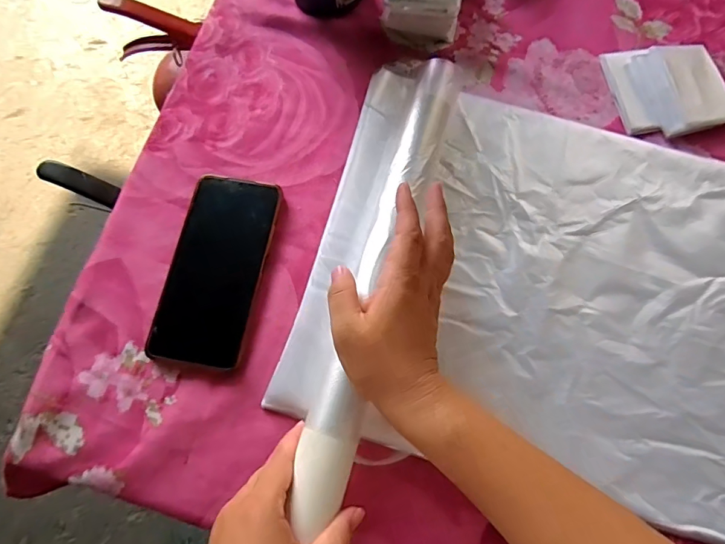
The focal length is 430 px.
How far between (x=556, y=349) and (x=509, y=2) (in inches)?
13.53

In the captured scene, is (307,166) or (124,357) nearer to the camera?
(124,357)

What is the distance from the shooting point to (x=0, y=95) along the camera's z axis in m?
1.099

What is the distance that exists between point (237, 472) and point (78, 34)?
4.213 feet

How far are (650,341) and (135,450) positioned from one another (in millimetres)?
409

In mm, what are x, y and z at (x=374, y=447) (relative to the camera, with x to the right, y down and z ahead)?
(9, 132, 326)

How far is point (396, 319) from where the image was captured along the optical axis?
0.264m

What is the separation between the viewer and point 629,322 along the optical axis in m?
0.346

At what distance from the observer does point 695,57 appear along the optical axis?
0.400 metres

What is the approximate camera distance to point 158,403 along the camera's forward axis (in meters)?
0.339

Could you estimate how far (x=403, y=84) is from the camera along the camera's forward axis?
396 millimetres

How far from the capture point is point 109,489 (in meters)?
0.327

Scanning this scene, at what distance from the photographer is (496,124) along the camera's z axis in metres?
0.388

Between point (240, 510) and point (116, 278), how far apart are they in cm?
22.6

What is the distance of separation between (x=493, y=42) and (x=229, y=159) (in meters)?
0.277

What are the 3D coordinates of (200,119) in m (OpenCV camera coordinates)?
(-0.153, -0.143, 0.406)

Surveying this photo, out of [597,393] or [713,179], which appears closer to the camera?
[597,393]

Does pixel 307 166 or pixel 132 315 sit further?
pixel 307 166

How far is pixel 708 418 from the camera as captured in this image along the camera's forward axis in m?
0.326

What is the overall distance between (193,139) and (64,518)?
2.745ft

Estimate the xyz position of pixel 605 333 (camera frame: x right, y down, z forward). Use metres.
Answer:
(0.193, 0.049, 0.343)
